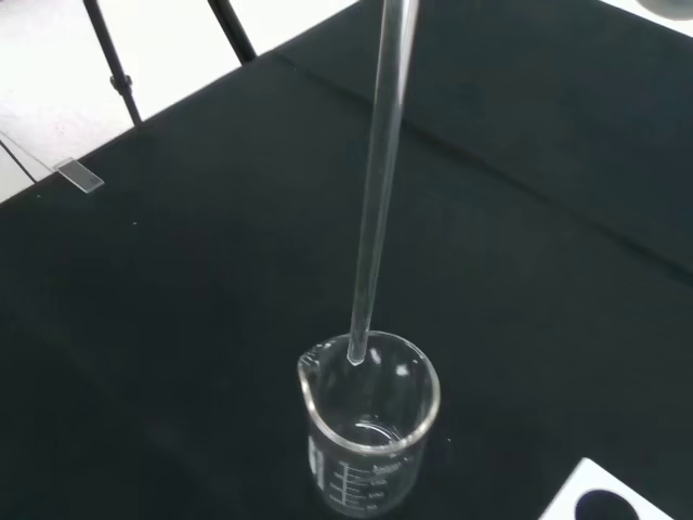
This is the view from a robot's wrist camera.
**Does this frame include the black cloth? (Y/N)**
Y

**Need depth of the surface at (402, 267) from the camera. [inches] Number only.**
20.1

